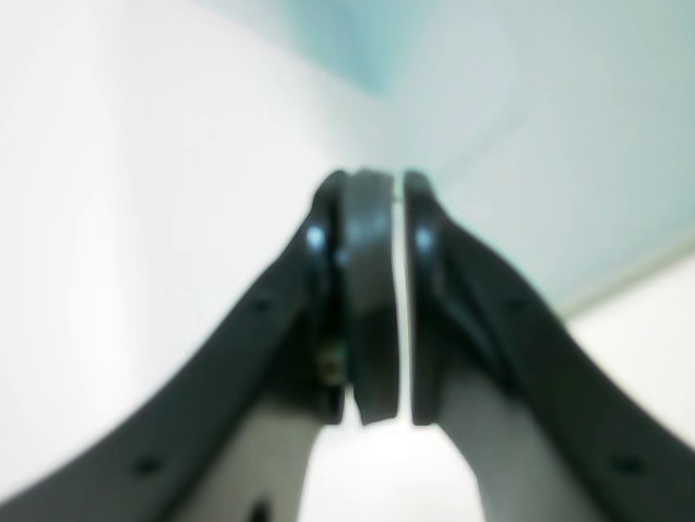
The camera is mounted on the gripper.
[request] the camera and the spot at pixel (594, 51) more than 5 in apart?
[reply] Yes.
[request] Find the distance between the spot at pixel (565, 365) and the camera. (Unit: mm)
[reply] 70 mm.
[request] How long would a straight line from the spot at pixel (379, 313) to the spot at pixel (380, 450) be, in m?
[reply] 0.156 m.
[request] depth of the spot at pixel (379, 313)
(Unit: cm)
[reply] 9.6 cm.
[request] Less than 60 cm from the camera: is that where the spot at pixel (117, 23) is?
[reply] Yes.
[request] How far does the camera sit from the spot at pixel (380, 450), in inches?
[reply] 9.3 in.
